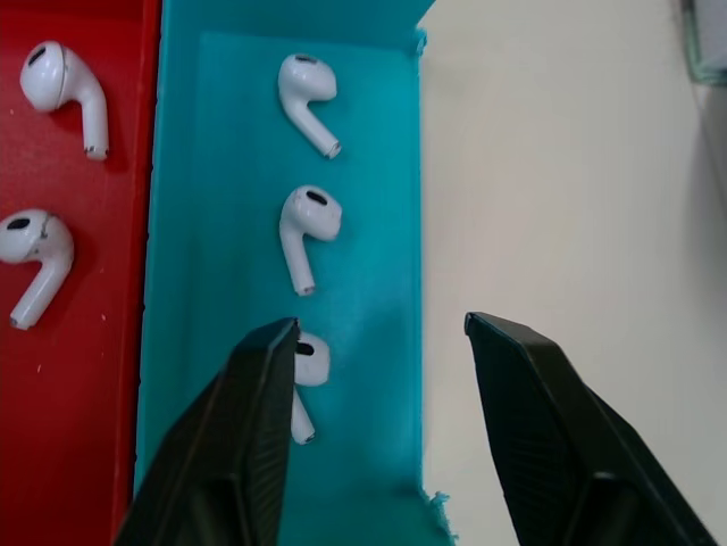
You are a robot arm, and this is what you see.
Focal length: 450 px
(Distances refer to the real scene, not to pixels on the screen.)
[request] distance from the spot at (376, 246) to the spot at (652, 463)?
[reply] roughly 12.9cm
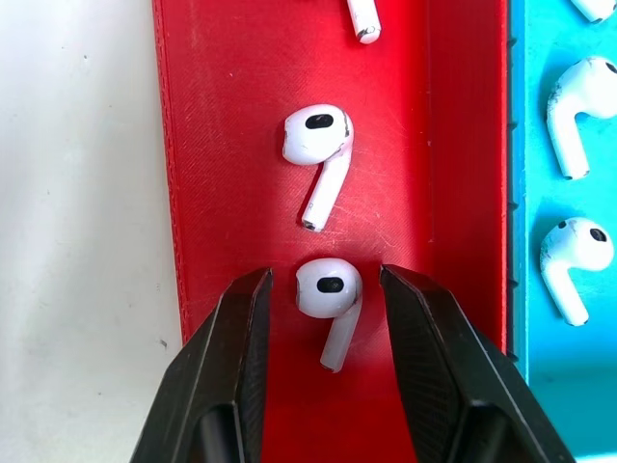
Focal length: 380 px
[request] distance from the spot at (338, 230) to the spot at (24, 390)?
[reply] roughly 9.9cm
